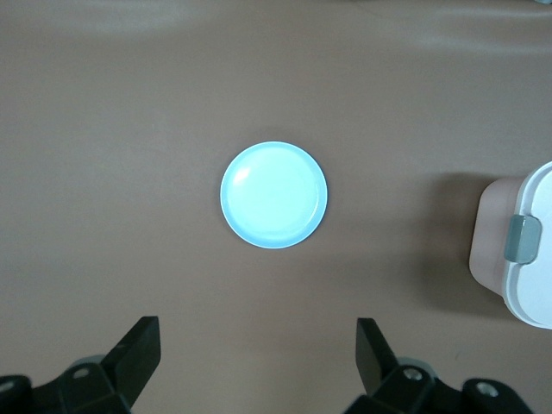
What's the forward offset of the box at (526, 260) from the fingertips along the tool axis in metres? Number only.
0.28
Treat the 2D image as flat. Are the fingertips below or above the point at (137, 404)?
above
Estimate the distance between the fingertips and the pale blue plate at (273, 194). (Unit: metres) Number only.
0.44
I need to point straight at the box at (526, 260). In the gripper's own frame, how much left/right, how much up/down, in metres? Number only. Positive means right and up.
+0.35, -0.03
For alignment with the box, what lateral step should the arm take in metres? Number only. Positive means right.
+0.35
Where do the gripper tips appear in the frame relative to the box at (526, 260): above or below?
below
